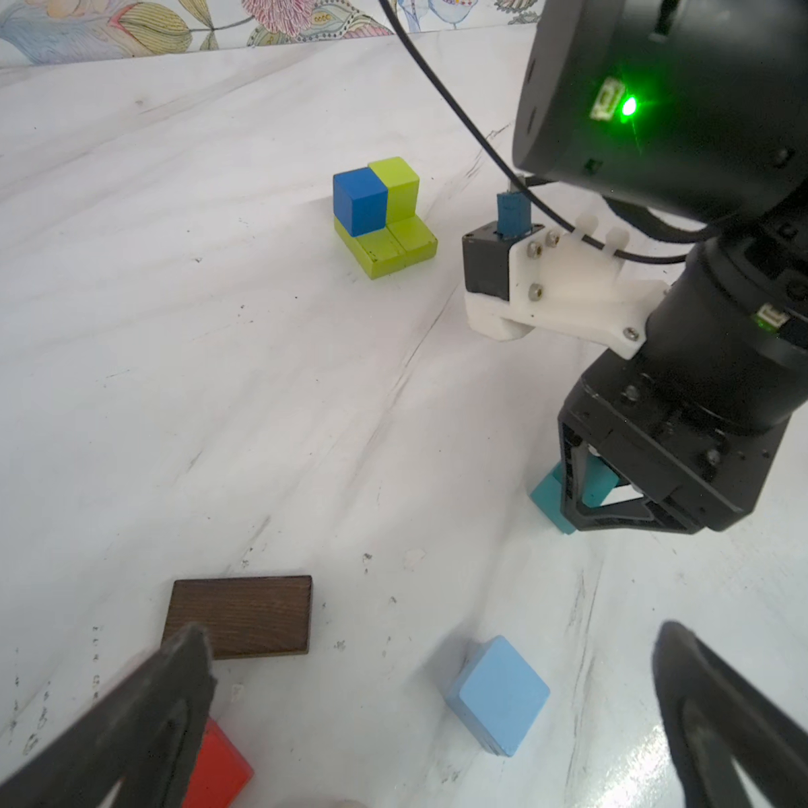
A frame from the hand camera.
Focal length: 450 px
<question>Which direction, left or right as seen by the camera, moves the started wood block tower at 384,213 horizontally farther from the red block at 217,769?</question>
<answer>right</answer>
<question>If a detector's box slid from the red block at 217,769 onto the started wood block tower at 384,213 by mistake, did it slide right or left?</question>
<answer>right</answer>
<question>Using the usual image convention with the origin at the top-left corner, which has a greater row index: the light-blue cube at 496,692 or the started wood block tower at 384,213?</question>
<answer>the light-blue cube</answer>
